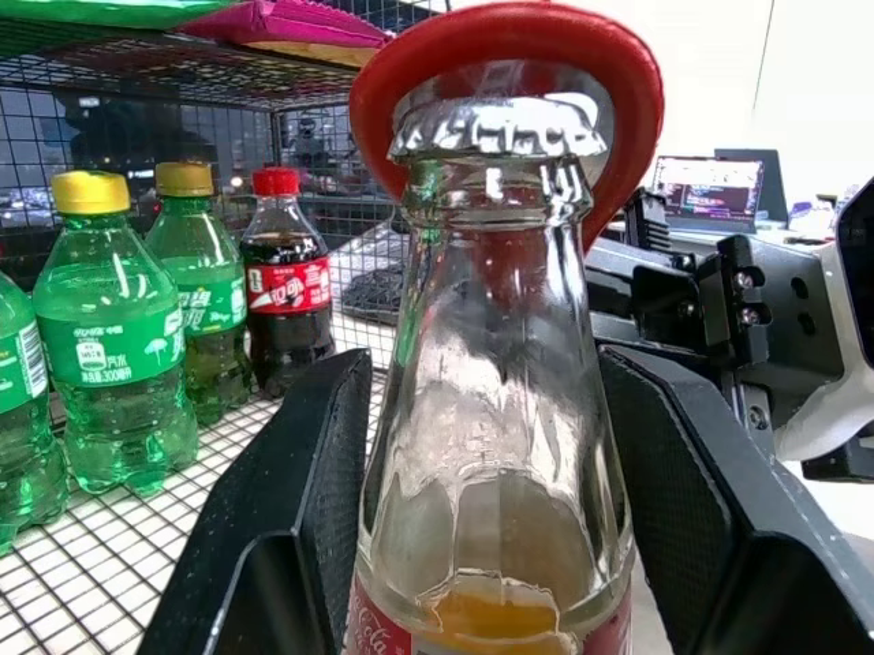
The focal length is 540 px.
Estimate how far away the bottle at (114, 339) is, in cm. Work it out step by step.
Physical size: about 17.0 cm
Edge pixels: (76, 170), (150, 492)
Size in the image = sqrt((150 - 76)^2 + (492 - 170)^2) = 330 px
Distance = focal length * physical size / size in the image = 540 * 17.0 / 330 = 27.8 cm
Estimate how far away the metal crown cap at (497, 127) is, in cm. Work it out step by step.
Physical size: about 2.8 cm
Edge pixels: (397, 130), (590, 126)
Size in the image = sqrt((590 - 397)^2 + (130 - 126)^2) = 193 px
Distance = focal length * physical size / size in the image = 540 * 2.8 / 193 = 7.8 cm
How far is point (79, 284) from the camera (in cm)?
25.3
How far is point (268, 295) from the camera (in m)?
0.376
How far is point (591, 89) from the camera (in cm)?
7.6
